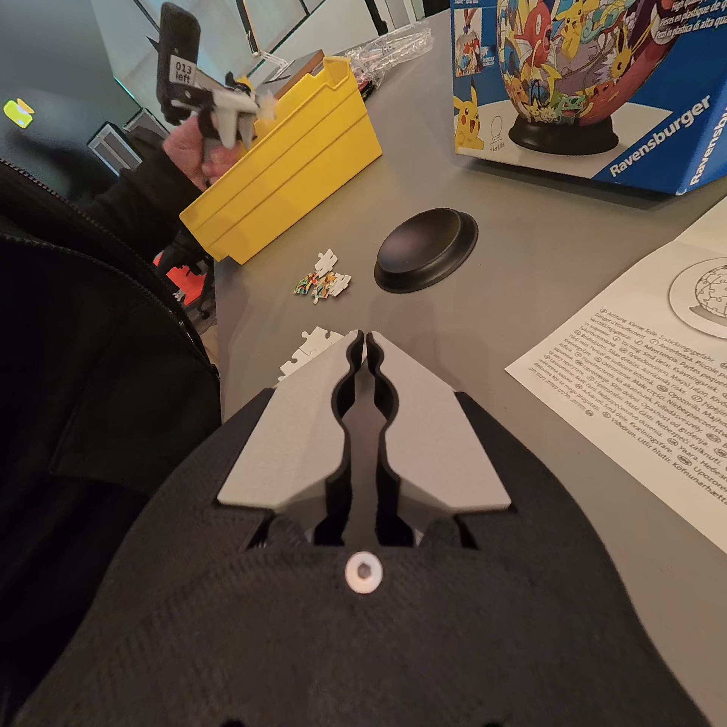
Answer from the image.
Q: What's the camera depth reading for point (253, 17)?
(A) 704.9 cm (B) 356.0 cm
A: B
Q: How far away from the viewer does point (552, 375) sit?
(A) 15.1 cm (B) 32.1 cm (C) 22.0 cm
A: A
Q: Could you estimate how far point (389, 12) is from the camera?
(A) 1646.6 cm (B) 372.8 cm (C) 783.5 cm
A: B
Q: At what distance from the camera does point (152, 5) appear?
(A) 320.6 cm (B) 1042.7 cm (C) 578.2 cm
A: A
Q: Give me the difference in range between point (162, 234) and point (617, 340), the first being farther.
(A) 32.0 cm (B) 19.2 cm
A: A
